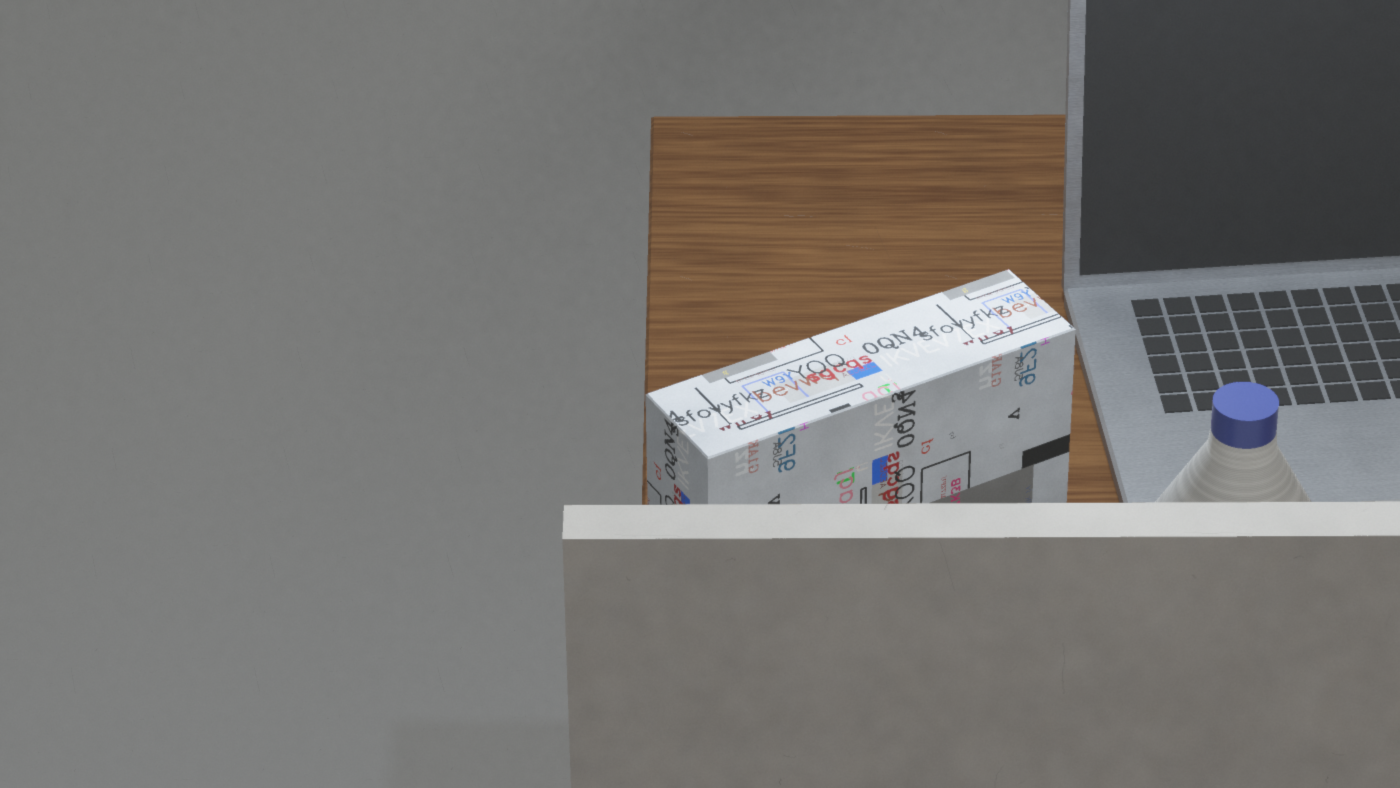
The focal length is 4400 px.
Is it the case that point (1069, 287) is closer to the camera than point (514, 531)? Yep
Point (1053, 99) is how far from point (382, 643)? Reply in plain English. 1.04 m or so.
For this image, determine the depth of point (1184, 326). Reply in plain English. 2.56 m or so.
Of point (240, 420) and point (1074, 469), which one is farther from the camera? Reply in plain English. Point (240, 420) is more distant.
